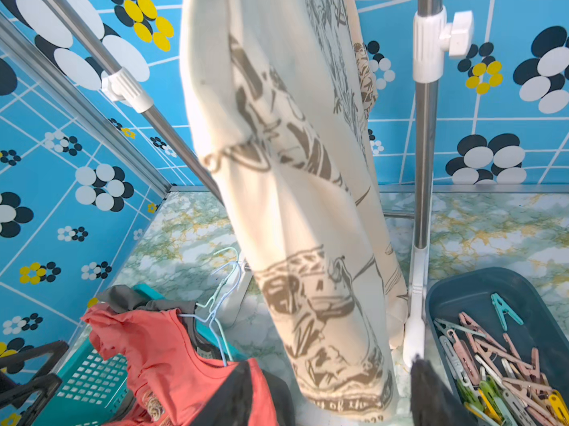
> is the dark teal tray located at (549, 332) on the gripper's right side
Write 1 for yes and 0 for no.
1
> remaining end effector advance to the dark teal tray located at (549, 332)?
Roughly 0.217 metres.
